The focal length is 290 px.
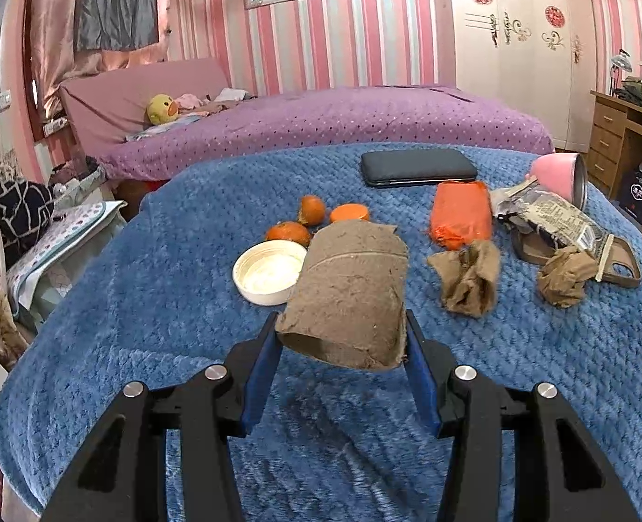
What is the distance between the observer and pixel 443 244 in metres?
0.235

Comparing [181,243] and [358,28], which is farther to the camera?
[358,28]

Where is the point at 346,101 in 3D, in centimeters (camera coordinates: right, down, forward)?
(11.5, -77.9, 125.8)

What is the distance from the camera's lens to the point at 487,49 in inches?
60.92

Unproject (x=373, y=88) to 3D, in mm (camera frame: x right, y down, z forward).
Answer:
(388, -1333, 1915)

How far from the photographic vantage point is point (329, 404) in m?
0.137

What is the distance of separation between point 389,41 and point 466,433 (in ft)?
10.013

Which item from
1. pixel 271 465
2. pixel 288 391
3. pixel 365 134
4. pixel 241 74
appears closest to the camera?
pixel 271 465

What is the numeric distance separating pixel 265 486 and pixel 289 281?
0.144m

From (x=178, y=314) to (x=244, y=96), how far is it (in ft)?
9.423

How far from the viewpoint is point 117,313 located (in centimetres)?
21.0

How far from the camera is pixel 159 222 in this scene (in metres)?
0.326

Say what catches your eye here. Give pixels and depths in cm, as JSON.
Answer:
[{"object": "printed foil packet", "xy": [554, 221], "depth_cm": 18.9}, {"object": "brown cardboard tube", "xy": [349, 296], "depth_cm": 10.5}, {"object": "white lid", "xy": [270, 272], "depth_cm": 22.6}, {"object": "pink bowl", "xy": [564, 179], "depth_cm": 22.3}, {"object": "dark phone", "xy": [417, 167], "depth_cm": 35.0}, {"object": "purple bed", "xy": [340, 118], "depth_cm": 94.2}]

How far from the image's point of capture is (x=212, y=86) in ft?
7.475

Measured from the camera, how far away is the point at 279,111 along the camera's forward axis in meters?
1.209

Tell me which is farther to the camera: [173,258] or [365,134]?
[365,134]

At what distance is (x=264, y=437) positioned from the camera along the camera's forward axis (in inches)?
5.00
